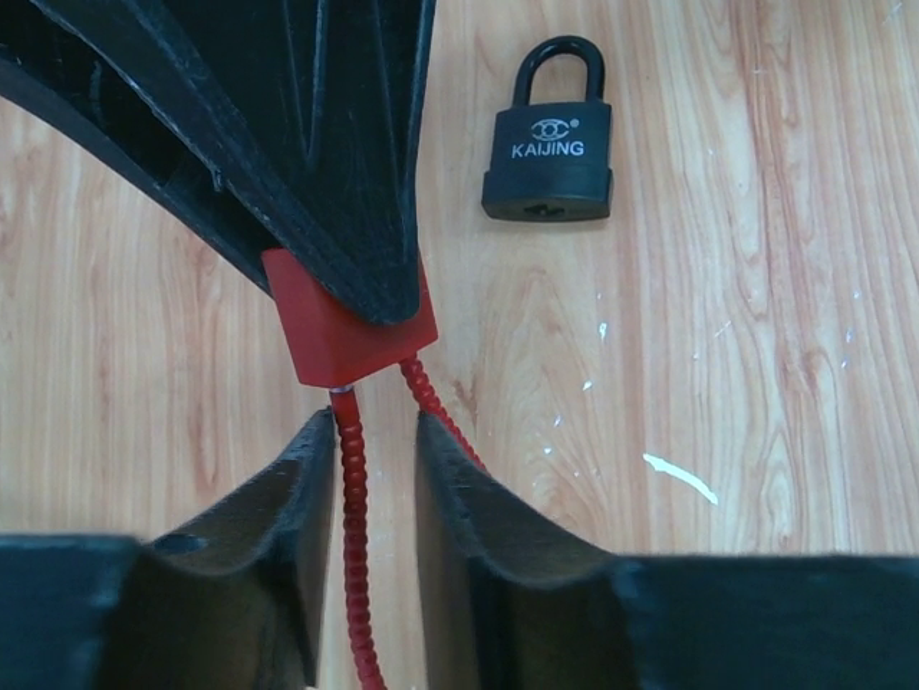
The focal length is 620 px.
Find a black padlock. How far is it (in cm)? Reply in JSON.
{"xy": [550, 166], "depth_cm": 27.4}
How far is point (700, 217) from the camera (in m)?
0.273
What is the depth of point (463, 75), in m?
0.326
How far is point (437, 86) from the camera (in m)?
0.331
